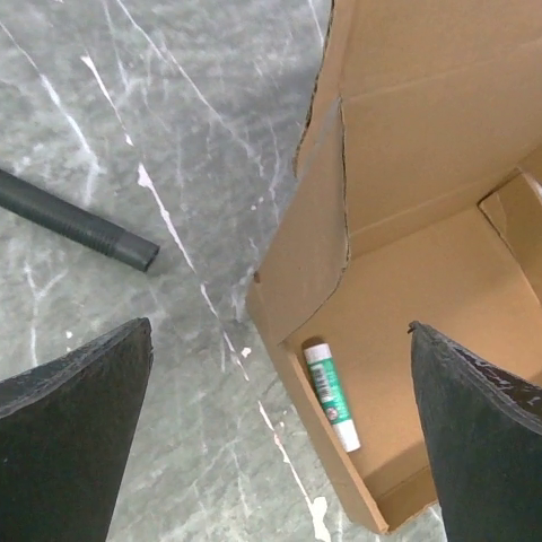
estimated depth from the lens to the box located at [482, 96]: 22.7 centimetres
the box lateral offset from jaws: 9.0 centimetres to the right
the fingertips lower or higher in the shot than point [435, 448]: higher
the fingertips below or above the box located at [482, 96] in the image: below
